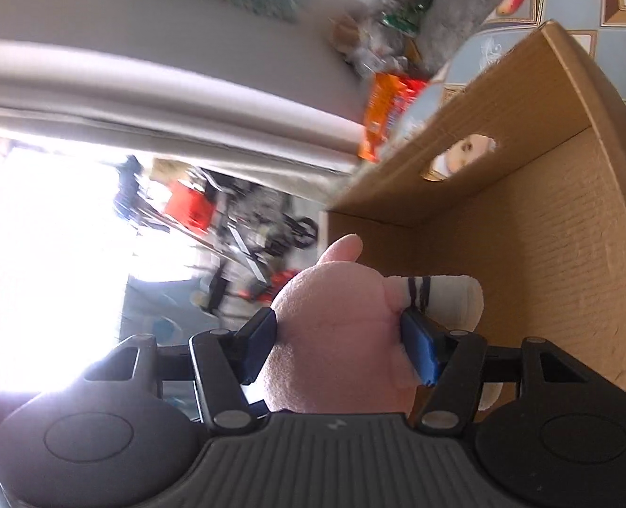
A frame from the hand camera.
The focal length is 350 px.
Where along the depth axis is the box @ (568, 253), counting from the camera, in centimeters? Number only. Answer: 21.0
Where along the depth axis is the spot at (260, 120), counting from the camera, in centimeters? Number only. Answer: 153.4
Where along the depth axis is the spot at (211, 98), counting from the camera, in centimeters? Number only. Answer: 141.7
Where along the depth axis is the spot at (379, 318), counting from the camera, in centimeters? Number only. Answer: 11.8
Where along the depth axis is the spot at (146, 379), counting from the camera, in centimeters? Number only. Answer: 7.0
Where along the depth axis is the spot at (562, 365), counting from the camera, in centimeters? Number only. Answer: 6.8
